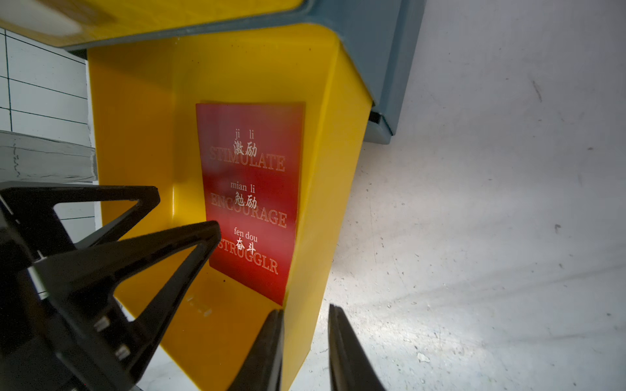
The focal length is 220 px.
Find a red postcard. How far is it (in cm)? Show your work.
Position in the image: (248, 136)
Edge pixels: (249, 287), (250, 103)
Span in the image = √((250 - 249)² + (287 - 103)²) = 184 px
True span ≈ 14.0 cm
Depth = focal length × true span / span in the image = 220 × 14.0 / 184 = 16.7 cm
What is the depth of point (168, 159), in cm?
21.6
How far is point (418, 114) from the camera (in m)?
0.18
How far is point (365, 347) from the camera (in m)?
0.20
